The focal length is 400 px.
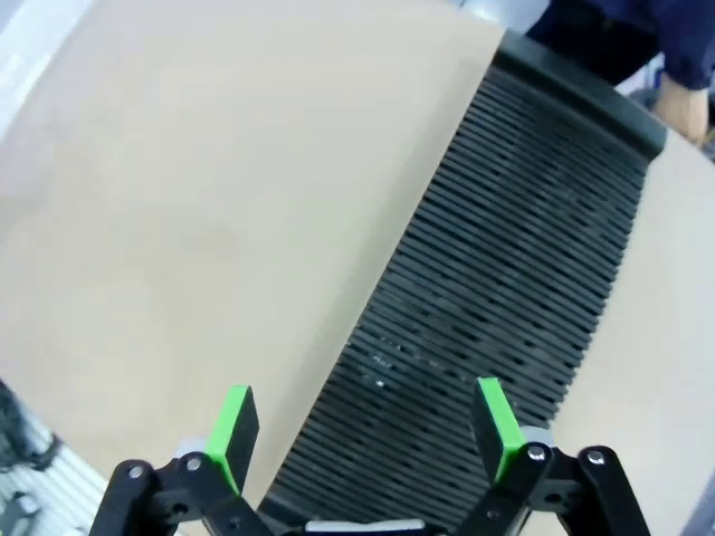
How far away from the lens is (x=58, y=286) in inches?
13.06

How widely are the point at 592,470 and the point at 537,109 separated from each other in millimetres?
316

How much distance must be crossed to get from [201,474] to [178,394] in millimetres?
263

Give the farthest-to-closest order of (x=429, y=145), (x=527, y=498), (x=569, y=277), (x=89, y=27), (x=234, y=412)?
(x=89, y=27)
(x=429, y=145)
(x=569, y=277)
(x=234, y=412)
(x=527, y=498)

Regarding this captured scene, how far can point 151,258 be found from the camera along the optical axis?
33.0cm

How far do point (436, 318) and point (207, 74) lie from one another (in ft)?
1.040

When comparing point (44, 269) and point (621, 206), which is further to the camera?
point (44, 269)

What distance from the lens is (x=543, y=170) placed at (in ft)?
0.995

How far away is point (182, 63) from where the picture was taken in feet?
1.145

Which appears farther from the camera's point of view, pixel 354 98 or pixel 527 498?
pixel 354 98

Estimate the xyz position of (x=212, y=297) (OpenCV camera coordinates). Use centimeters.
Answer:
(-12.3, 1.7, 32.4)

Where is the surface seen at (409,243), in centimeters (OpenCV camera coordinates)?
(3.9, -2.5, 30.2)

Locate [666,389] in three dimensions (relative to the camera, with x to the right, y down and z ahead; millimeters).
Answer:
(293, 106, 293)

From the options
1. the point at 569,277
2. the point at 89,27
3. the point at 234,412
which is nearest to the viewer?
the point at 234,412

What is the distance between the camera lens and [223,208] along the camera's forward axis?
33.1 centimetres

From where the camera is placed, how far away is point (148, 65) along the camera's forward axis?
13.82 inches

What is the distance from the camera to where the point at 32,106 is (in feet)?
1.167

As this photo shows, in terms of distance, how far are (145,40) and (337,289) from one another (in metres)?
0.360

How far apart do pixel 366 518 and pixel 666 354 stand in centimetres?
30.8

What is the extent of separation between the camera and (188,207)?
13.10 inches

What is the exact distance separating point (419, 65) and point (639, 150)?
223mm

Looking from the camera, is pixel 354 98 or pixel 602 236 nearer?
pixel 602 236

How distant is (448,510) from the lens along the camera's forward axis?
0.916 feet
